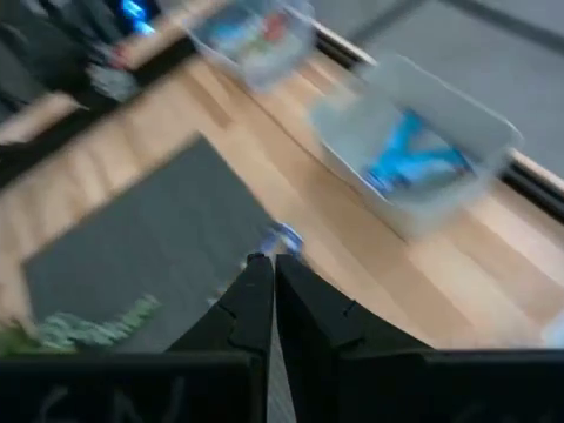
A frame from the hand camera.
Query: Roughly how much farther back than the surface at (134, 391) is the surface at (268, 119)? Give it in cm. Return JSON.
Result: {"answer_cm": 56}
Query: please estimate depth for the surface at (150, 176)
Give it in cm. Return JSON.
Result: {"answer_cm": 59}
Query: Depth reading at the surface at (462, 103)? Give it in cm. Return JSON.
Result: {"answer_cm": 44}
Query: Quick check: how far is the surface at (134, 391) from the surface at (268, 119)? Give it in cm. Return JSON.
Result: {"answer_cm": 58}
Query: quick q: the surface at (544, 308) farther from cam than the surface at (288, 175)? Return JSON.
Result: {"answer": false}
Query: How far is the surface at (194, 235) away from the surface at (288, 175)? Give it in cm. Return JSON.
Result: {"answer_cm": 15}
